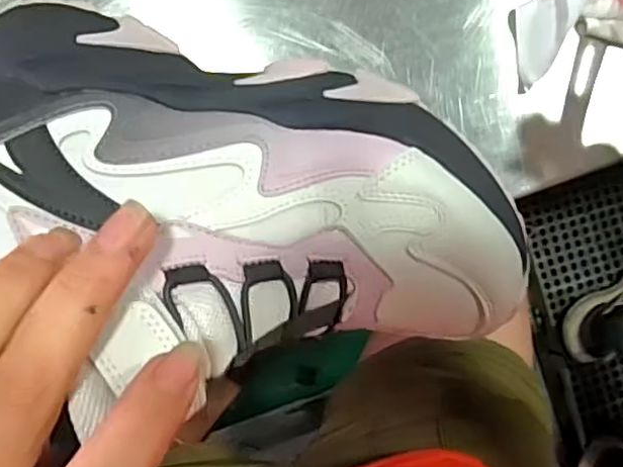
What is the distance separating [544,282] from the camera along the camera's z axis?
1.092m

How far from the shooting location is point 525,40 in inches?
12.21

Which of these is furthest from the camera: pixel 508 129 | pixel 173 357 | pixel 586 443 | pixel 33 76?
pixel 586 443

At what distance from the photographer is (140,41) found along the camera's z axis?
0.772ft

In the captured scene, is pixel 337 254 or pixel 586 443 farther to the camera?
pixel 586 443

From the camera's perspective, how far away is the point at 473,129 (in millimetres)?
311

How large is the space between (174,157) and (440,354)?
0.351 metres

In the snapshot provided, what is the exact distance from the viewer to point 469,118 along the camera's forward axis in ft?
1.019

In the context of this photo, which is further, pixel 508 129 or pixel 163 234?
pixel 508 129

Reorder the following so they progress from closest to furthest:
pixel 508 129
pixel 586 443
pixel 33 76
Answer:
1. pixel 33 76
2. pixel 508 129
3. pixel 586 443

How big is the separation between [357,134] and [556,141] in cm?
15.2

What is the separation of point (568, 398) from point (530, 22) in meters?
0.940

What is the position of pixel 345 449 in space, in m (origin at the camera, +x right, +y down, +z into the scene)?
(0.027, 0.164, 0.491)

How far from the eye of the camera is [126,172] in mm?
210

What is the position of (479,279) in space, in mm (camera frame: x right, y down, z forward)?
(63, 17, 234)

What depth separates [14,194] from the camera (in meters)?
0.203

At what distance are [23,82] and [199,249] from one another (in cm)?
8.7

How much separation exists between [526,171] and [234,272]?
0.176 m

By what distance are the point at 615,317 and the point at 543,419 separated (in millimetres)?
559

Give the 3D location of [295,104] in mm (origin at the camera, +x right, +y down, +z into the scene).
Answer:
(-5, -46, 224)

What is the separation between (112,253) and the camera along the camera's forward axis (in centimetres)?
17.5

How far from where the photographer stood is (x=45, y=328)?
16.6cm
